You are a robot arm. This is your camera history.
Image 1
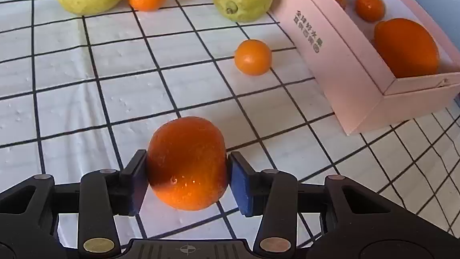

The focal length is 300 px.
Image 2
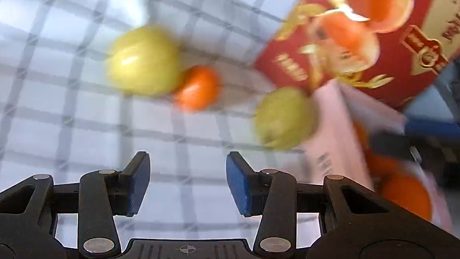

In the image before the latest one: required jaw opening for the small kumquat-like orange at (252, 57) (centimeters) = 3.0
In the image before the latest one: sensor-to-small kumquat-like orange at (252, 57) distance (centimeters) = 22.5
